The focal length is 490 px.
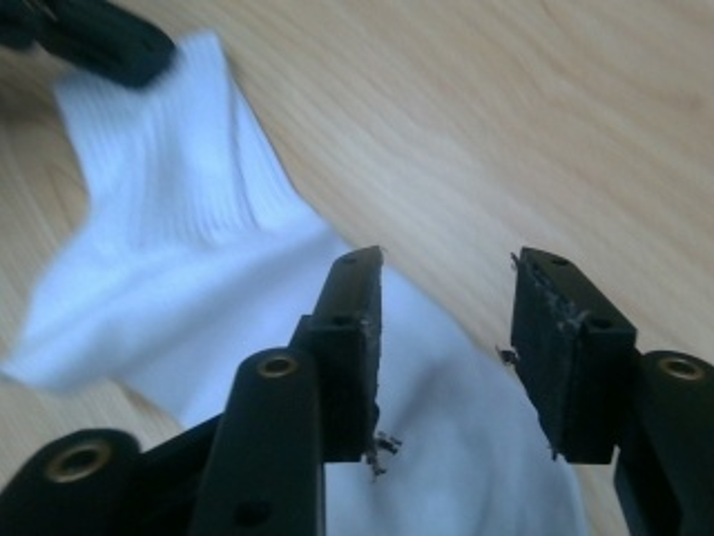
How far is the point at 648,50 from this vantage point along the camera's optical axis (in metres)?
0.213

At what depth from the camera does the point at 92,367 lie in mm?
166

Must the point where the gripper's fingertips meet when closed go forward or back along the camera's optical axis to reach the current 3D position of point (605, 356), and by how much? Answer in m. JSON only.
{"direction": "back", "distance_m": 0.044}

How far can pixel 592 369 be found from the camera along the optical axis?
68 mm

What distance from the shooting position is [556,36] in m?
0.221

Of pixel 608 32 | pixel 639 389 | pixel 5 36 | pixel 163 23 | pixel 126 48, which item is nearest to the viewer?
pixel 639 389

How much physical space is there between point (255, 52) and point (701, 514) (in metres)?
0.241

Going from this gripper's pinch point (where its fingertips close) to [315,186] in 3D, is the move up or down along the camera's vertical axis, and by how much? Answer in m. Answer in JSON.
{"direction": "up", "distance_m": 0.039}

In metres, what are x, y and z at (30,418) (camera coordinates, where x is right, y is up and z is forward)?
(-0.109, -0.050, 0.172)

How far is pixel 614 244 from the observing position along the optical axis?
176 millimetres

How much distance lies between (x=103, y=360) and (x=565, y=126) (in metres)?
0.197

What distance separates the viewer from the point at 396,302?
0.174m

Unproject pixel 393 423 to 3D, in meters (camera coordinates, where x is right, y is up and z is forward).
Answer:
(0.012, -0.050, 0.157)

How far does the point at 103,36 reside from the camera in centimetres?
19.3

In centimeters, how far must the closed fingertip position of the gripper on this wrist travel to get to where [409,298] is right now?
6.3

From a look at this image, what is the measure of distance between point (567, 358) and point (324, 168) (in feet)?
0.491

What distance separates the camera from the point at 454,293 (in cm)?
17.5

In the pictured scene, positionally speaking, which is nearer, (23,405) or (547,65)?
(23,405)

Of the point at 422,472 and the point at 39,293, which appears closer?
the point at 422,472

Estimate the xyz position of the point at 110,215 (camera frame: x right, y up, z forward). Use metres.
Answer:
(-0.093, 0.020, 0.193)

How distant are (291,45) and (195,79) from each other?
49mm

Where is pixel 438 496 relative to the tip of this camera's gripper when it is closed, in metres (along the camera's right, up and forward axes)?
(0.006, -0.063, 0.035)

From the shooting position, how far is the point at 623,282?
0.170 m

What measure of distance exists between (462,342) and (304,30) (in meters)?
0.169

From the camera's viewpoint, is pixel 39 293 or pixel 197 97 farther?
pixel 197 97

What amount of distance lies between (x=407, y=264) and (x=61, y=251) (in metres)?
0.132

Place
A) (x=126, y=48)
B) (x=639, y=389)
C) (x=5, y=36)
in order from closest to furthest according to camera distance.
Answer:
1. (x=639, y=389)
2. (x=5, y=36)
3. (x=126, y=48)
